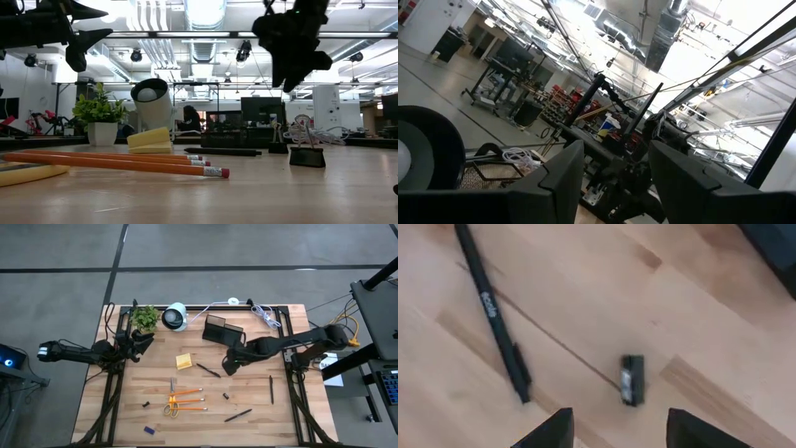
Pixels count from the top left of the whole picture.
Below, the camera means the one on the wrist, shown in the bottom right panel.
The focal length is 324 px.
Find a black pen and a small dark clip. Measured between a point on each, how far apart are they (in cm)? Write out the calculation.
Black pen: pixel (491, 306), depth ≈ 22.4 cm
Small dark clip: pixel (632, 379), depth ≈ 21.3 cm
Difference in the image plane ≈ 10.9 cm
Depth difference = 22.4 - 21.3 = 1.1 cm
Straight-line distance = sqrt(difference in the image plane^2 + depth difference^2) = sqrt(10.9^2 + 1.1^2) = 11.0 cm
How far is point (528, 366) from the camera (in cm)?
23.0
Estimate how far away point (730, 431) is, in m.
0.21
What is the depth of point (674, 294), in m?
0.21
